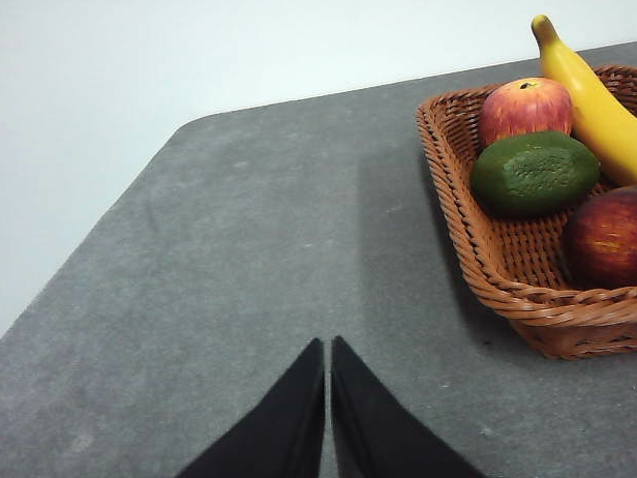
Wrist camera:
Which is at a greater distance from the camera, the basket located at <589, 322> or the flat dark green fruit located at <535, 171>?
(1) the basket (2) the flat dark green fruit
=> 2
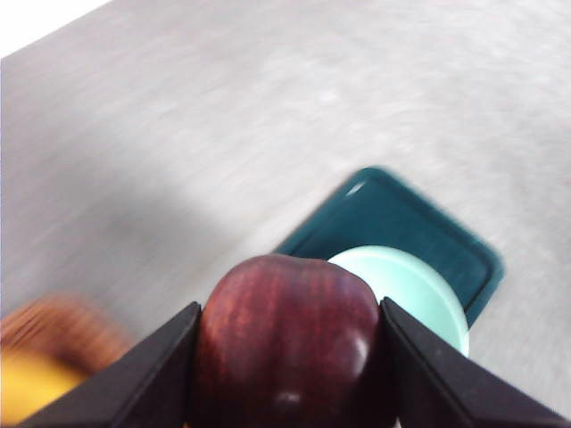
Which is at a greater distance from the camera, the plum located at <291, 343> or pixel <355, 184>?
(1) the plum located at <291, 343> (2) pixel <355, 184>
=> 2
